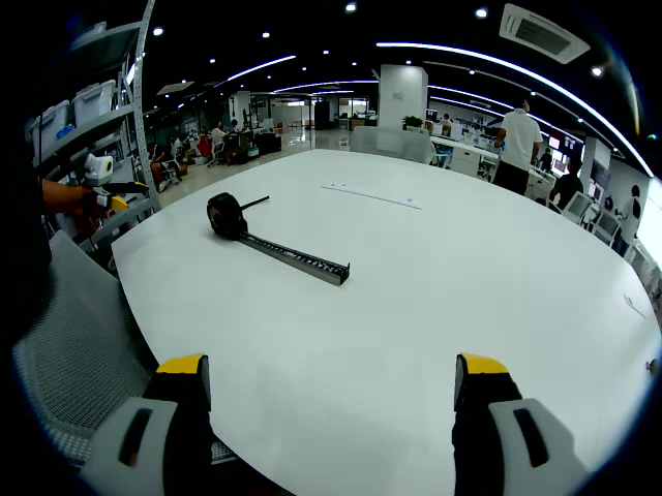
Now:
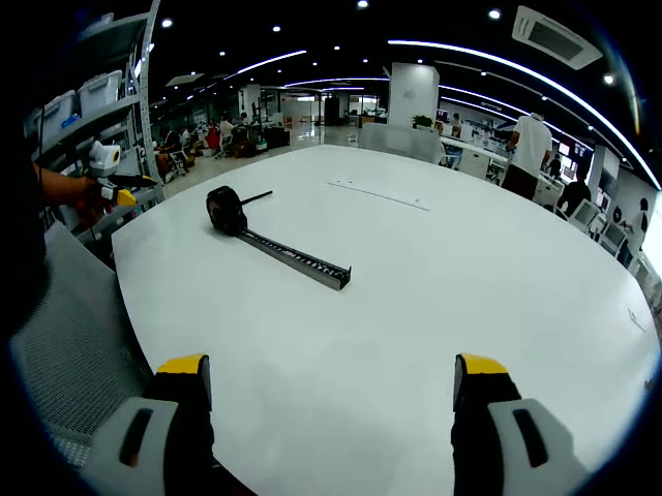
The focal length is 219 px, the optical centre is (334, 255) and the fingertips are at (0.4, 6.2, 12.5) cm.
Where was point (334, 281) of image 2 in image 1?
[334, 277]
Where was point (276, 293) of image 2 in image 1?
[279, 291]
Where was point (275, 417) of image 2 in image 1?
[278, 419]
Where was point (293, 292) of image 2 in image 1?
[295, 289]
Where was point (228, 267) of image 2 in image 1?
[231, 269]
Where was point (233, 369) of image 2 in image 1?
[235, 370]
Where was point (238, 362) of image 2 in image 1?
[240, 362]
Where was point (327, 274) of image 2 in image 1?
[327, 271]
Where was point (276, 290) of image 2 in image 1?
[279, 288]
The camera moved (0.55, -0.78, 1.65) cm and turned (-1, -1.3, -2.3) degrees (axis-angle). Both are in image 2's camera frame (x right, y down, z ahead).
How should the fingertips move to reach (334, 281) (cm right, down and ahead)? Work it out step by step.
In image 1: (334, 277)
Lens distortion: small
Corrected for the turn = (334, 277) rotated by (1, 1.3, 2.3) degrees = (338, 273)
Parallax in y = 273 - 281 = -8 px, too small to triangulate
Estimated depth ≈ 28.2 cm
Right of the camera = (x - centre x) · depth / focal length = (334 - 334) · 28.2 / 219 = 0.0 cm
Down from the camera = (y - centre y) · depth / focal length = (281 - 255) · 28.2 / 219 = 3.3 cm
Offset = (right, down, depth) - fingertips = (0.0, 3.3, 28.2) - (0.4, 6.2, 12.5) = (-0.4, -2.9, 15.7) cm
Between the fingers? no
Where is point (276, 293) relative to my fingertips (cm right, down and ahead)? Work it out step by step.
In image 1: (279, 291)
Lens distortion: small
Corrected for the turn = (279, 291) rotated by (1, 1.3, 2.3) degrees = (283, 285)
Parallax in y = 285 - 293 = -8 px, too small to triangulate
Estimated depth ≈ 27.5 cm
Right of the camera ≈ -7.5 cm
Down from the camera ≈ 5.1 cm
Offset = (right, down, depth) - fingertips = (-7.5, 5.1, 27.5) - (0.4, 6.2, 12.5) = (-7.9, -1.1, 15.0) cm
Between the fingers? no
